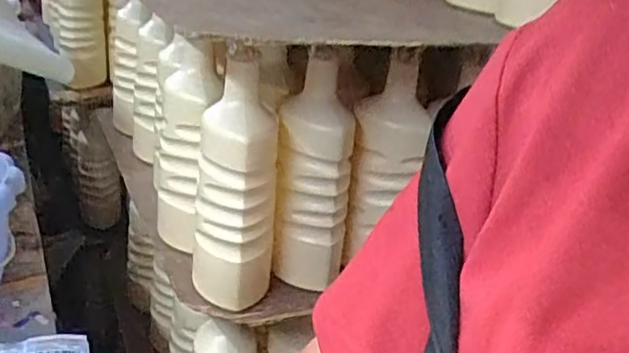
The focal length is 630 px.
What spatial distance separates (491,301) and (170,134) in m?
0.455

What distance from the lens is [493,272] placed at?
23.0 cm

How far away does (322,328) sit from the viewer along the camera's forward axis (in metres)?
0.349

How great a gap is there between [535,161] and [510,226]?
26mm

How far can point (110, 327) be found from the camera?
3.592 ft

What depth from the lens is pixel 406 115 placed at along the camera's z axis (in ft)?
1.969

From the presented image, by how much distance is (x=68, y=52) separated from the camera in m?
1.265

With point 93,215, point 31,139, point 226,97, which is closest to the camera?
point 226,97

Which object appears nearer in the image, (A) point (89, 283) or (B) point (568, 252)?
(B) point (568, 252)

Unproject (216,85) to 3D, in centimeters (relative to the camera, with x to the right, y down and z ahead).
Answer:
(-10.8, -10.1, 69.8)

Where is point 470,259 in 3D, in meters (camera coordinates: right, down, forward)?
(0.059, 0.031, 0.241)

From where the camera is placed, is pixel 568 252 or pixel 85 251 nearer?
pixel 568 252

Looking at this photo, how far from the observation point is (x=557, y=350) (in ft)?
0.674

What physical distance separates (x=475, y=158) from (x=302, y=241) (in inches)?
14.46

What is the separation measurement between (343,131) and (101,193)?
0.894 meters

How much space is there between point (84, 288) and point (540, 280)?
1000 mm

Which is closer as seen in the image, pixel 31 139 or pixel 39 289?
pixel 39 289

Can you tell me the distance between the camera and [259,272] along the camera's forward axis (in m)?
0.587

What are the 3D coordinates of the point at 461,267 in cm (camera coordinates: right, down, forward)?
(5.7, 3.5, 24.5)

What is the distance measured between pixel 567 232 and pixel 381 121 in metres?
0.380

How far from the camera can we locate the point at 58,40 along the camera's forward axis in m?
1.242

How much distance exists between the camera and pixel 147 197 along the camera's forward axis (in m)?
0.914

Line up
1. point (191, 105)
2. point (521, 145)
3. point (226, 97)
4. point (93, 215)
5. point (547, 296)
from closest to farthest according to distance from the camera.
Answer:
point (547, 296) → point (521, 145) → point (226, 97) → point (191, 105) → point (93, 215)
